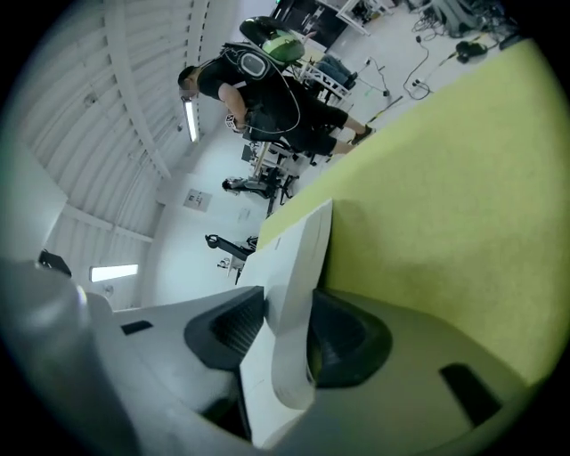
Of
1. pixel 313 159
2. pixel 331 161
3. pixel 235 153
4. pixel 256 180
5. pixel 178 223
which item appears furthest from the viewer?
pixel 235 153

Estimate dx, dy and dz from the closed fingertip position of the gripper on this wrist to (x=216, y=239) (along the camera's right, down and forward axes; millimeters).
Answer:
(-813, 92, 1377)

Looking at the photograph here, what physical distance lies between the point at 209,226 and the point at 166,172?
5.526 ft

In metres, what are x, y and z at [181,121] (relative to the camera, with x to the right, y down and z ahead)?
(-2.545, -2.545, 2.266)

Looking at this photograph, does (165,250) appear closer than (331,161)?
No

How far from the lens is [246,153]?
319.3 cm

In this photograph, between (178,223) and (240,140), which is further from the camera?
(240,140)

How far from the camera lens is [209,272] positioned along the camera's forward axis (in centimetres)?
287.5

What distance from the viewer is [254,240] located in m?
3.058

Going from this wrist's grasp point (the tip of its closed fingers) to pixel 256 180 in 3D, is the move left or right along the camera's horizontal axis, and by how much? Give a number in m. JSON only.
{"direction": "left", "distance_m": 0.531}

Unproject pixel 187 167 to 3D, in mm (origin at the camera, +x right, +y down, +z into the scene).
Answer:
(-2686, -1598, 3015)

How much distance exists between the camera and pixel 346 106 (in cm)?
135.4

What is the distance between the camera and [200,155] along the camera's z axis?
321.5 cm

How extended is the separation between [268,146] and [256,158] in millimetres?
675

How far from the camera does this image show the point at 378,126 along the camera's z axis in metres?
0.864

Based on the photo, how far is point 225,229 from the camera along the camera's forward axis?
3.163 m

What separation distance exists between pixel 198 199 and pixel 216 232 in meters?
0.982

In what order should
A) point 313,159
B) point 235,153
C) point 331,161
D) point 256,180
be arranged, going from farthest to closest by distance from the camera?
1. point 235,153
2. point 256,180
3. point 313,159
4. point 331,161

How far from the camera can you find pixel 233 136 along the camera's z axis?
3735 mm

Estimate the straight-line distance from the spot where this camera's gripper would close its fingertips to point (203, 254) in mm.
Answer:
3459

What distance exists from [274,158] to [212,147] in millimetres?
1967

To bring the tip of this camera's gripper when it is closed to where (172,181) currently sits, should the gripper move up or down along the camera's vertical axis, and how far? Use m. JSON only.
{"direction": "up", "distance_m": 1.223}

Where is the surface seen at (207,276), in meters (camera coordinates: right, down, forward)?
(-1.887, 1.182, 2.836)

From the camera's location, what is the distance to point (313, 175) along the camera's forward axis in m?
1.859

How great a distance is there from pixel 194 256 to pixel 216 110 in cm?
450.9

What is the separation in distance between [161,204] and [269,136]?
126.57 inches

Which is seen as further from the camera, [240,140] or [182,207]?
[240,140]
